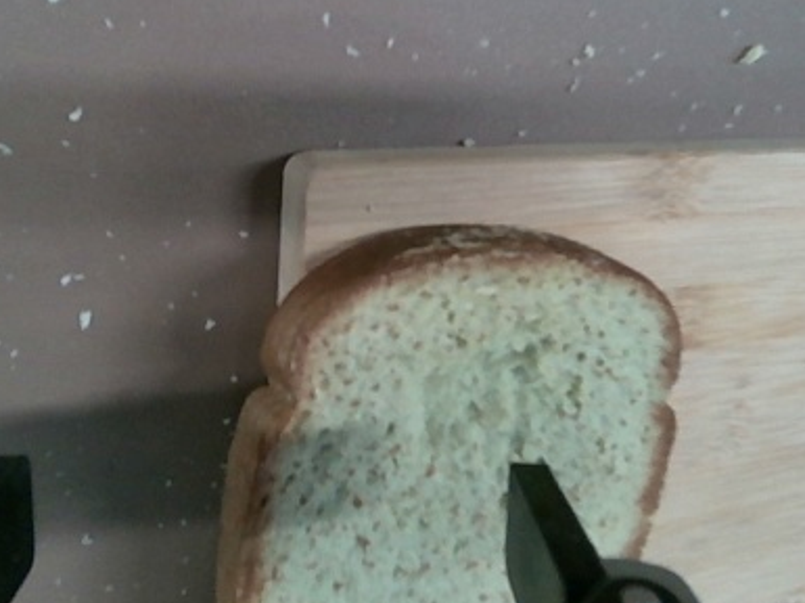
Q: From the wrist camera, does the wooden cutting board @ (783, 287) show up left or right of the gripper?
A: Right.
Q: How much approach distance remains between the fingertips and the wooden cutting board @ (783, 287)?
A: 0.063 meters.
Q: From the wrist camera's point of view, how high or low is the wooden cutting board @ (783, 287) relative to the gripper's aim?
A: Up: 0.024 meters.
